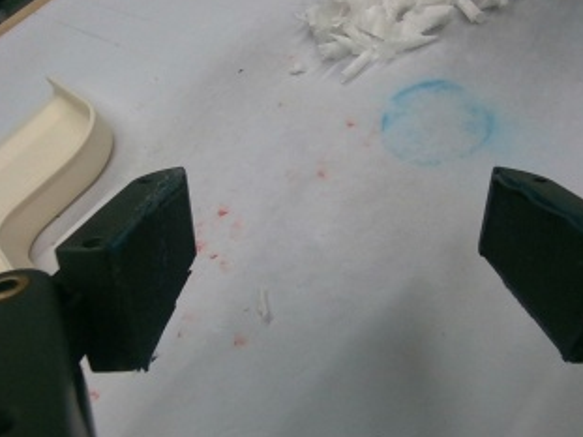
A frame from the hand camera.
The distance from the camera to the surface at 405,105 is 0.18 m.
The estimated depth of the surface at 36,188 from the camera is 0.20 m.
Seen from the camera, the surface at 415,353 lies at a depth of 0.12 m.
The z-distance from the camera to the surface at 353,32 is 0.22 m.
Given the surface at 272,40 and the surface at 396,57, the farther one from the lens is the surface at 272,40.
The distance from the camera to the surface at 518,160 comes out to 0.15 m.
